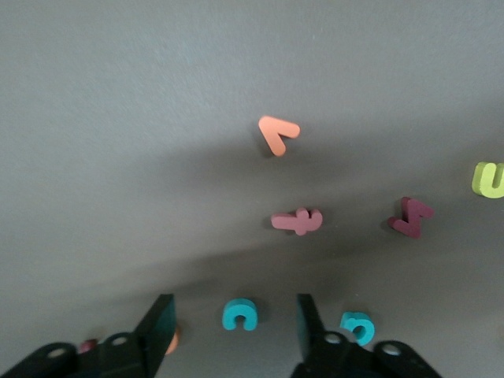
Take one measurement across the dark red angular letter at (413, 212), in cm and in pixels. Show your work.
Actual size ~ 2.5 cm
Endpoints: (401, 233), (420, 201)
Size in pixels = sqrt((420 - 401)**2 + (233 - 201)**2) = 37 px
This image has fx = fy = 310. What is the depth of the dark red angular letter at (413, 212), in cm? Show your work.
Distance = focal length * actual size / size in pixels = 310 * 2.5 / 37 = 20.9 cm
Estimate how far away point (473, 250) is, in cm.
22.4
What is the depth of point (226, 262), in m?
0.213
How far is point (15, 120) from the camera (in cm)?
18.5
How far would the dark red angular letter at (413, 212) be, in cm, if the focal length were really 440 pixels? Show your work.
Distance = focal length * actual size / size in pixels = 440 * 2.5 / 37 = 29.7 cm
